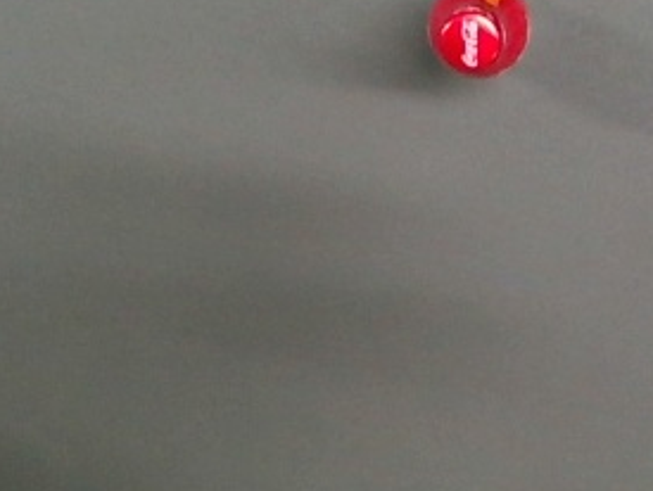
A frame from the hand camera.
[INFO] point <473, 458> minus the coke bottle located at <480, 22> depth (millimetres): 237
[INFO] viewer distance to point <490, 122> (millimetres): 571
[INFO] depth of point <160, 60> (millimetres): 599
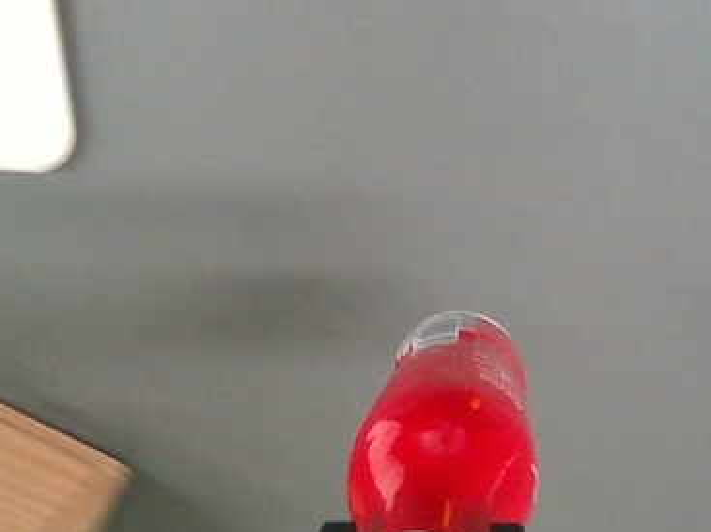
[INFO] point <247, 252> minus the bottle located at <434, 484> depth (millimetres): 432
[INFO] viewer distance to point <212, 327> (millimetres): 611
[INFO] depth of point <115, 120> (millimetres): 563
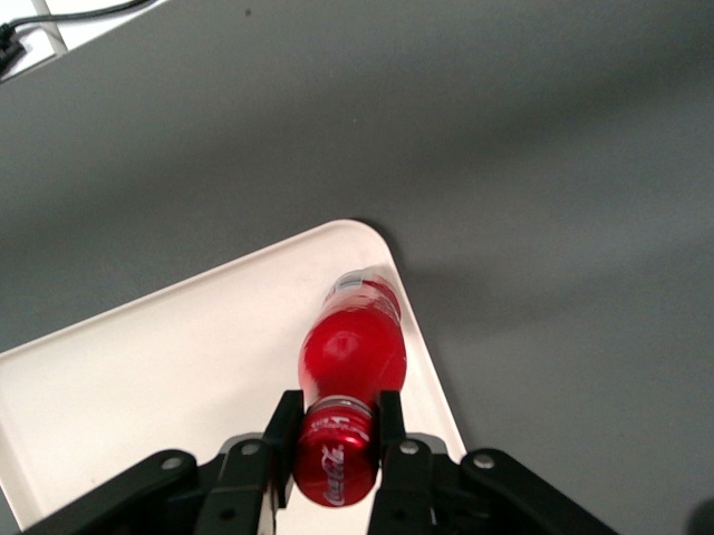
[INFO] viewer distance to the bottle located at <350, 346> (millimetres): 171
[INFO] depth of point <334, 183> (millimetres): 301
